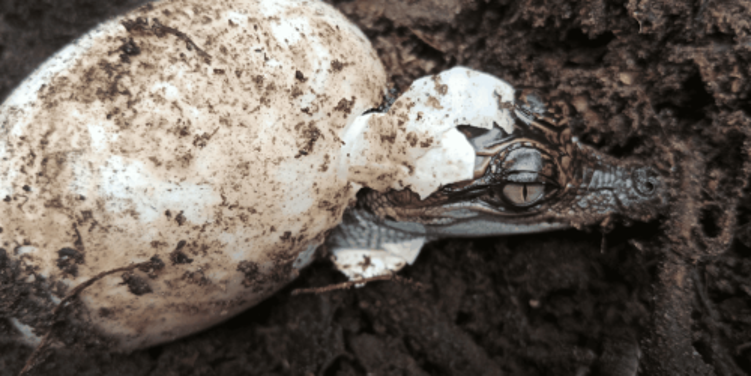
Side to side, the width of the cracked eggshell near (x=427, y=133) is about 0.5 inches.
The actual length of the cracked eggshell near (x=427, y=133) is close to 1.0 inches.
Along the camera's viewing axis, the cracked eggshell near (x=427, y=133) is 2.8 inches out.
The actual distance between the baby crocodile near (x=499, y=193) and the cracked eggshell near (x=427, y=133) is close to 0.5 inches.
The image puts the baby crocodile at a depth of 2.9 inches.
